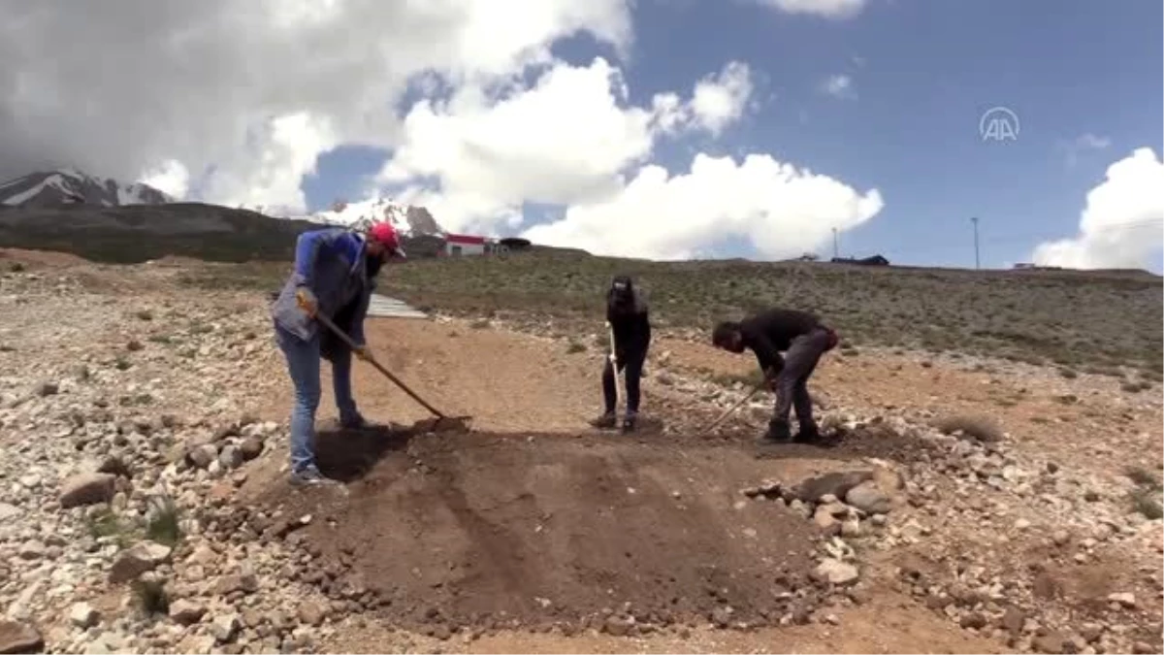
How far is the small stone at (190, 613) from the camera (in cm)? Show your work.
Endpoints: (168, 610), (207, 610)
True size ~ 25.3 cm
Size in pixels = 207 - 168 = 39 px
Focal length ~ 1050 px
Distance from the camera = focal length * true size / size in pixels = 1050 * 25.3 / 39 = 681.2 cm
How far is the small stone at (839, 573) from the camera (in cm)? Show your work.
Endpoints: (816, 567), (858, 578)
True size ~ 33.0 cm
Size in pixels = sqrt((858 - 816)**2 + (578 - 567)**2) = 43 px
Distance from the camera = focal length * true size / size in pixels = 1050 * 33.0 / 43 = 805.8 cm
